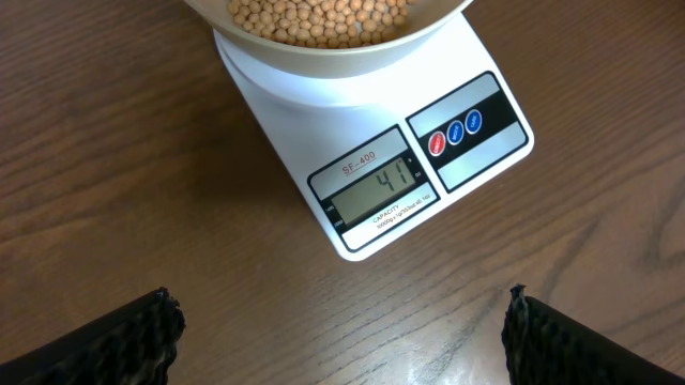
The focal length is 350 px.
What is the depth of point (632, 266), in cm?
23.8
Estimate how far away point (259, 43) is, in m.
0.13
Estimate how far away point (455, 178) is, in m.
0.22
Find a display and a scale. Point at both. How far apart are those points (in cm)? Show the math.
Display: at (386, 182), depth ≈ 21.6 cm
Scale: at (393, 137), depth ≈ 21.7 cm
Gap in the image plane ≈ 2.8 cm
Depth gap = 21.7 - 21.6 = 0.1 cm
Total distance = √(gap in the image plane² + depth gap²) = √(2.8² + 0.1²) = 2.8 cm
